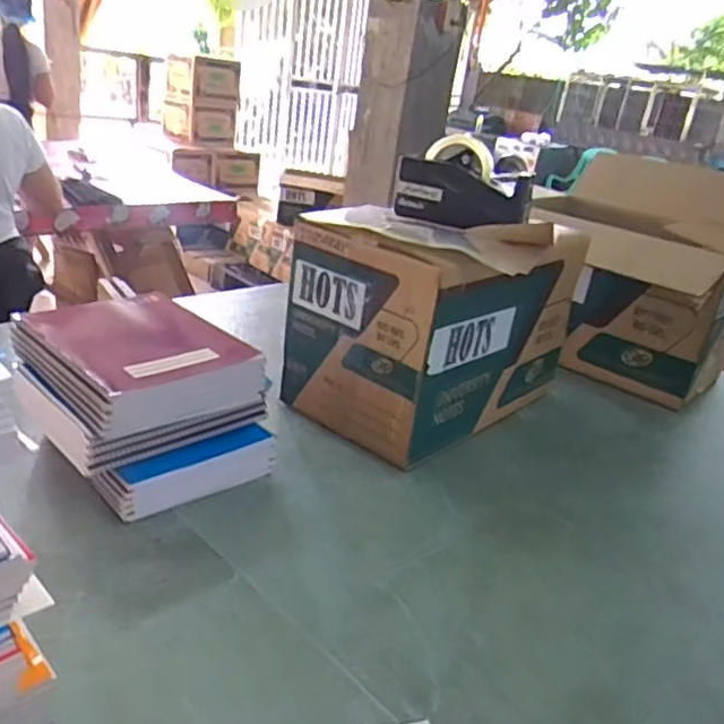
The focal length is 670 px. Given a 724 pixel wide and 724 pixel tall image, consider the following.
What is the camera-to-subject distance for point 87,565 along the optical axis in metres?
0.69

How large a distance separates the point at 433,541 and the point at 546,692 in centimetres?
20.9

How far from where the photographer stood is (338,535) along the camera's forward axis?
0.78 m

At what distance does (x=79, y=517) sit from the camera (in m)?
0.77

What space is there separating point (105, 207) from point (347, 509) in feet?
5.85

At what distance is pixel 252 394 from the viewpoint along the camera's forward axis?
2.707ft

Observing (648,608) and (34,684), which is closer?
(34,684)

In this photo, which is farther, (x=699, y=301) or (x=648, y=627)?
(x=699, y=301)

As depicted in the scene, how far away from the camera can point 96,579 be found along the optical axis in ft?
2.19

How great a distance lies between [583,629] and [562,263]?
0.56 m

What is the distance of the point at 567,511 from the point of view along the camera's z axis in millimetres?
886

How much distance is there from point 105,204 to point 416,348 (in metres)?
1.78

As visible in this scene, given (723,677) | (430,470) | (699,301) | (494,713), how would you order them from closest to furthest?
1. (494,713)
2. (723,677)
3. (430,470)
4. (699,301)

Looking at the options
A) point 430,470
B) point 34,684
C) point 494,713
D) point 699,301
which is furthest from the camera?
point 699,301

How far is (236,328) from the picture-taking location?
4.571 feet

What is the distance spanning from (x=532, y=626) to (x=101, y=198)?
6.961ft

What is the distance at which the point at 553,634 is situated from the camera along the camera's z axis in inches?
26.95

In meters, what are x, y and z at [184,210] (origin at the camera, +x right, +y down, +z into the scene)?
(-0.653, -0.557, 2.467)

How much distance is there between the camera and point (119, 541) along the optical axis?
73.0cm

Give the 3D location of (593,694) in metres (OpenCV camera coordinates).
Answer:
(0.217, 0.311, 0.628)

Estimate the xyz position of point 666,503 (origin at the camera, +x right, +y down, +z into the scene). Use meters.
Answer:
(0.423, 0.197, 0.933)

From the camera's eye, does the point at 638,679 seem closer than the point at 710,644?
Yes

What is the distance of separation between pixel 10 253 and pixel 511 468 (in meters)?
1.38
